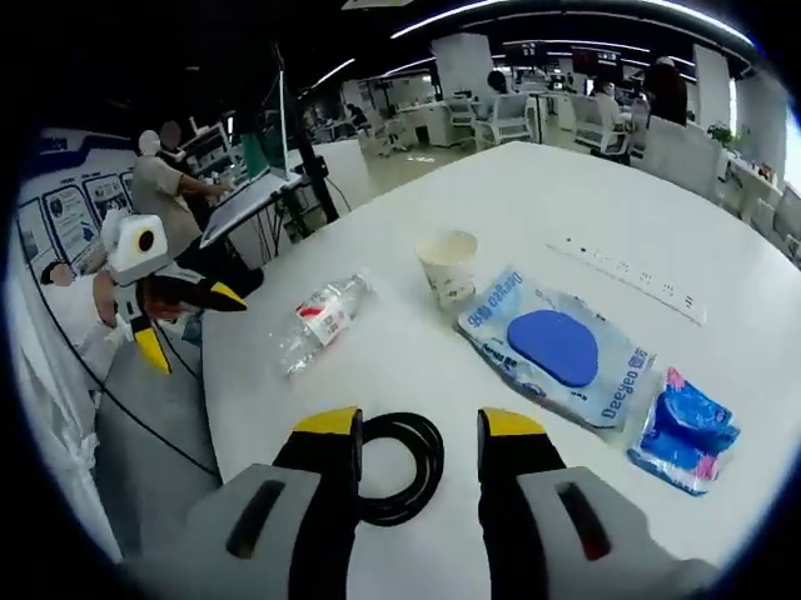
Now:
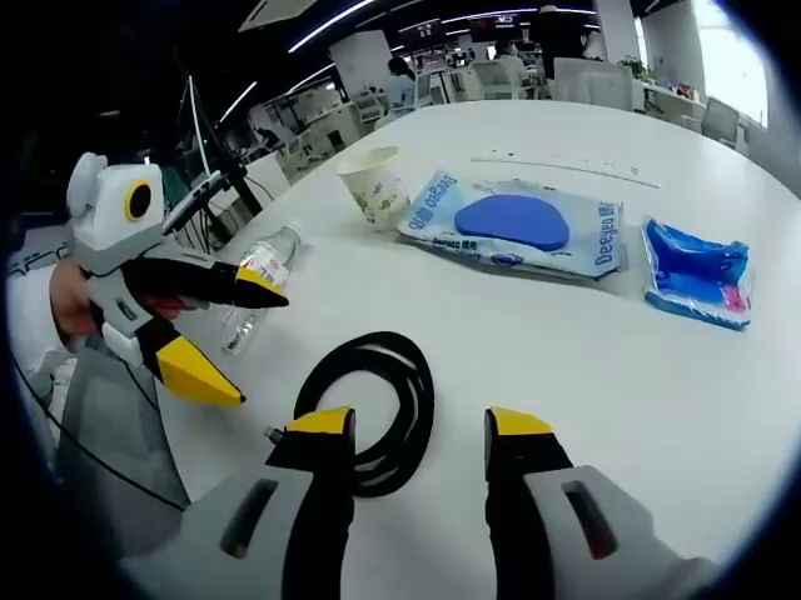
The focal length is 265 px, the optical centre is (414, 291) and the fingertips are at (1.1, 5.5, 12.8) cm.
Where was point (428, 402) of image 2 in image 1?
[436, 477]
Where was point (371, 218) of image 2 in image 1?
[437, 296]
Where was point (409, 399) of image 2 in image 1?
[424, 472]
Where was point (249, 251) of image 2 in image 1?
[320, 295]
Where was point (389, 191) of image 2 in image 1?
[459, 284]
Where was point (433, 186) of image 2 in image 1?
[500, 284]
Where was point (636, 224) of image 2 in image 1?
[659, 370]
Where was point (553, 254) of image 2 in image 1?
[573, 393]
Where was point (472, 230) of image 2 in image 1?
[518, 347]
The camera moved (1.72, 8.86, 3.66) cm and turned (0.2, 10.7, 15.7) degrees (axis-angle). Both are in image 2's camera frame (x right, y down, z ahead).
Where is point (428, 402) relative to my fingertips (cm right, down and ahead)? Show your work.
Match in image 1: (436, 477)
Lens distortion: too large to triangulate
Depth ≈ 14.1 cm
Right of the camera ≈ 0.8 cm
Down from the camera ≈ 6.3 cm
Offset = (right, down, depth) - fingertips = (0.8, 6.3, 14.1) - (1.1, 5.5, 12.8) = (-0.3, 0.8, 1.3) cm
If I closed now, would that point be between the fingertips? maybe
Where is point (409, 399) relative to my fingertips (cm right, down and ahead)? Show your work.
Match in image 1: (424, 472)
Lens distortion: too large to triangulate
Depth ≈ 14.9 cm
Right of the camera ≈ -0.2 cm
Down from the camera ≈ 6.4 cm
Offset = (right, down, depth) - fingertips = (-0.2, 6.4, 14.9) - (1.1, 5.5, 12.8) = (-1.3, 0.9, 2.1) cm
If I closed now, would that point be between the fingertips? no
